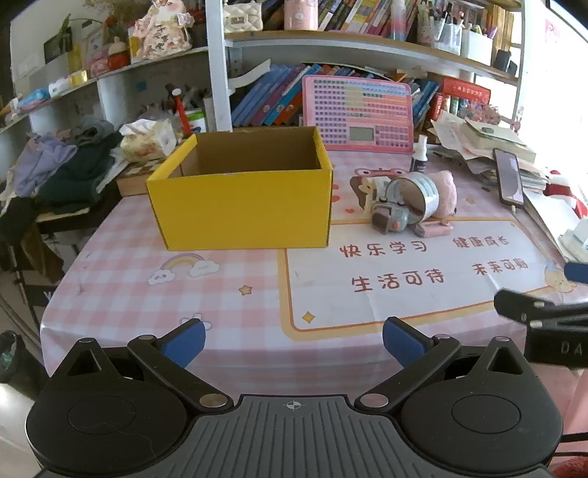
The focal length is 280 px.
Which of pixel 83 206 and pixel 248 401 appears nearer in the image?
pixel 248 401

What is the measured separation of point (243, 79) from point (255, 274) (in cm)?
57.0

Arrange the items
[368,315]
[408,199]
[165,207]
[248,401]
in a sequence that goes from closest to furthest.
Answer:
[248,401] < [368,315] < [165,207] < [408,199]

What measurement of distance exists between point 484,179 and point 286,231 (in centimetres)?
59.8

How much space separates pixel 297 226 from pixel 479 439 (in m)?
0.330

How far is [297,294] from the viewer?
1.062ft

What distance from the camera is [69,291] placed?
31.6 centimetres

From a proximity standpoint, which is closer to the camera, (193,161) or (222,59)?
(193,161)

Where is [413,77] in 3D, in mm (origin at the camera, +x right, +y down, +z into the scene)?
(383, -572, 692)

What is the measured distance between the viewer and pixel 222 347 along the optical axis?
0.878 ft

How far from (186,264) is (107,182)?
37.3cm

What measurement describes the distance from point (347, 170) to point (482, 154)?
0.359 meters

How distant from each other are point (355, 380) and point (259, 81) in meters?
0.761

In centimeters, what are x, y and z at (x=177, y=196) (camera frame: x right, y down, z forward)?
(-14.9, -7.3, 32.1)

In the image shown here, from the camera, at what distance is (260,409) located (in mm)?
57

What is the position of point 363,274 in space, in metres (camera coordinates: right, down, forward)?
(0.088, 0.027, 0.346)

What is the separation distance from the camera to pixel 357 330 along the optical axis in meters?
0.284

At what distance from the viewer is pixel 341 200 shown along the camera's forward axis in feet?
1.604

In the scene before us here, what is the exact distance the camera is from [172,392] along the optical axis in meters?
0.062

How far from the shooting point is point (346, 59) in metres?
0.744

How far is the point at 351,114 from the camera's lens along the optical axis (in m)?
0.666

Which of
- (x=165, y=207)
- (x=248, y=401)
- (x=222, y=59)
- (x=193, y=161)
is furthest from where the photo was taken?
(x=222, y=59)

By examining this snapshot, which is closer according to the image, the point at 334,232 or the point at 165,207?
the point at 165,207
